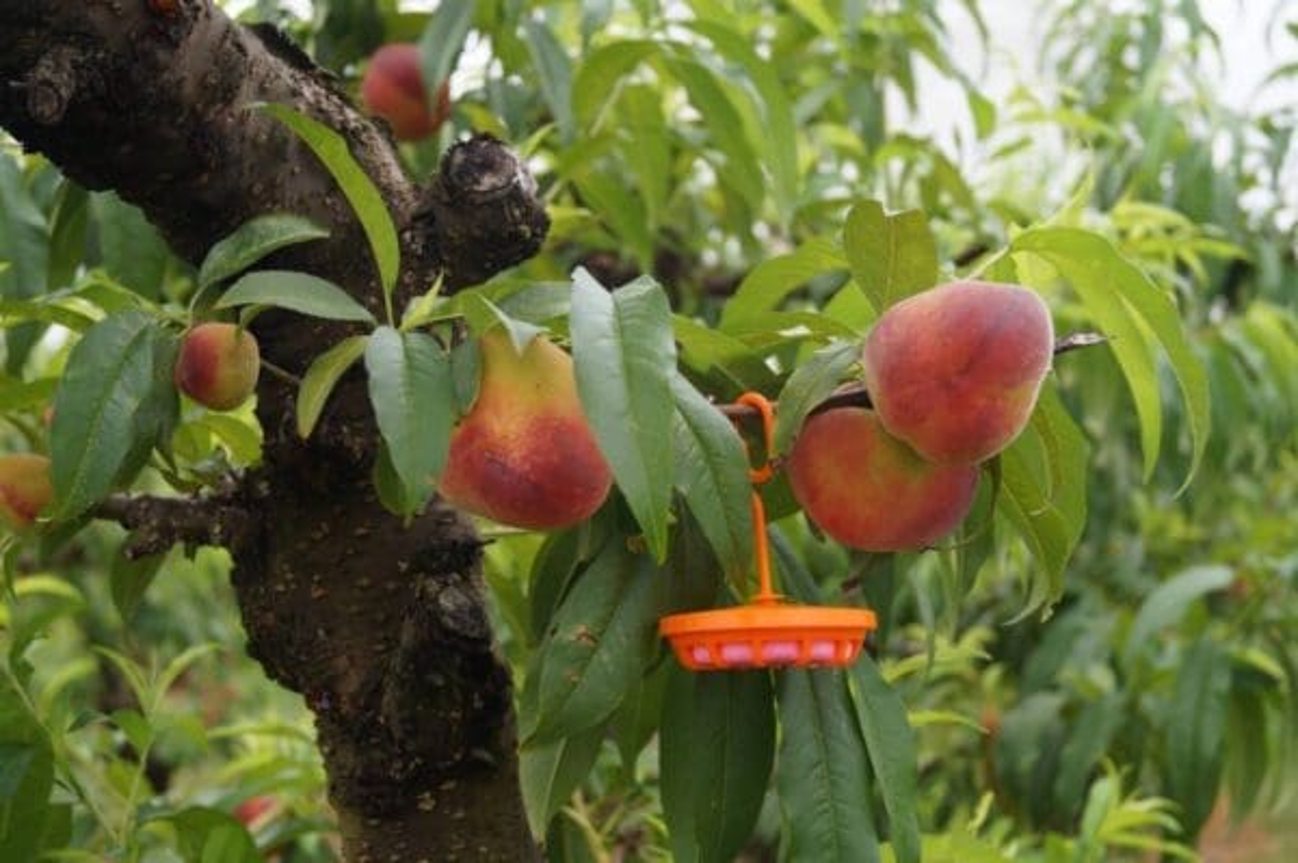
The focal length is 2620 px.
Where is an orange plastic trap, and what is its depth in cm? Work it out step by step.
Location: (766, 611)
Opposite edges: (756, 394), (769, 667)
Span in pixels = √((769 - 756)² + (667 - 394)²) = 273 px
Actual span ≈ 9.6 cm
Depth = focal length · actual span / span in pixels = 2620 · 9.6 / 273 = 92.1 cm
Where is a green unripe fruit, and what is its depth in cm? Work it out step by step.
Location: (217, 366)
Opposite edges: (208, 325), (228, 409)
Span in pixels = √((228 - 208)² + (409 - 325)²) = 86 px
Actual span ≈ 3.2 cm
Depth = focal length · actual span / span in pixels = 2620 · 3.2 / 86 = 97.5 cm
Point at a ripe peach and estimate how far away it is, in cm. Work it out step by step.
Location: (526, 442)
Opposite edges: (507, 336), (535, 528)
Span in pixels = √((535 - 507)² + (528 - 336)²) = 194 px
Actual span ≈ 7.0 cm
Depth = focal length · actual span / span in pixels = 2620 · 7.0 / 194 = 94.5 cm
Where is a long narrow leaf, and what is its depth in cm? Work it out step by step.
Location: (628, 390)
Opposite edges: (585, 271), (658, 559)
Span in pixels = √((658 - 585)² + (559 - 271)²) = 297 px
Actual span ≈ 9.8 cm
Depth = focal length · actual span / span in pixels = 2620 · 9.8 / 297 = 86.5 cm
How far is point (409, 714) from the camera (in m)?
1.053
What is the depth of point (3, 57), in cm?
97.2
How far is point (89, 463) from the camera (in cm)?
95.1
